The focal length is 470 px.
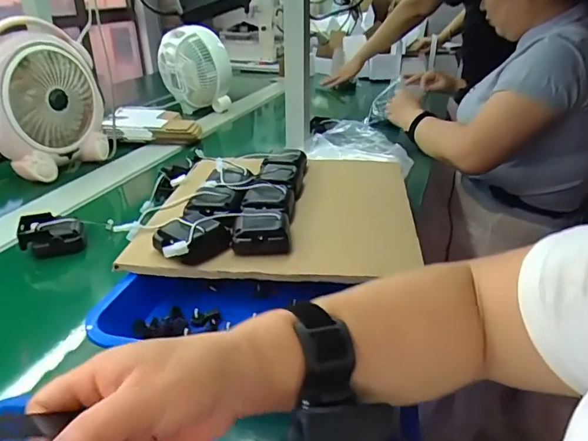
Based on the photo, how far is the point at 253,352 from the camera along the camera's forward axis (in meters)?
0.271

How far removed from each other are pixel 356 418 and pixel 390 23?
4.075ft

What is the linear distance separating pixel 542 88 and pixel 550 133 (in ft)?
0.308

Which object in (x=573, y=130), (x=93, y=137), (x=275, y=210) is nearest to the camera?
(x=275, y=210)

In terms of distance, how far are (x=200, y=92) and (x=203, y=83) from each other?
2.6 centimetres

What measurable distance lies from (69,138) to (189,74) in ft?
1.442

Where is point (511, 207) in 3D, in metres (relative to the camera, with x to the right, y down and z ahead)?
(0.470, -0.029, 1.009)

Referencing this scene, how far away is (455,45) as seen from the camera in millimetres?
1718

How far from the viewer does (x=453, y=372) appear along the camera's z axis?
13.21 inches

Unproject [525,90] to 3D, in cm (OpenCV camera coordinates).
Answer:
(41.6, -23.4, 83.7)

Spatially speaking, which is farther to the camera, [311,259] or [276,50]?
[276,50]

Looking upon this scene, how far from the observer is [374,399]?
1.023ft

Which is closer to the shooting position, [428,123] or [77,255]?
[77,255]

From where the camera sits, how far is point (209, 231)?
518 millimetres

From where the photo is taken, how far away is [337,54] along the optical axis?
1.868m

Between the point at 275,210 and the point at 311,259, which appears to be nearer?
the point at 275,210

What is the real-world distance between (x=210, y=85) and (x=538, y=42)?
33.93 inches

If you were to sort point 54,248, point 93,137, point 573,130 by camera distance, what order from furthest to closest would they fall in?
1. point 93,137
2. point 573,130
3. point 54,248

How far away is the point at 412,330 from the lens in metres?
0.316

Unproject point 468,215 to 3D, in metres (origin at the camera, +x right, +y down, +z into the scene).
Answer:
(0.380, -0.011, 1.013)

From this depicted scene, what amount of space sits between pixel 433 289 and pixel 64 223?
0.531m

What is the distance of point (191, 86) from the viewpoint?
1.316m

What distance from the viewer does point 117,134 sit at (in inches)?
42.56
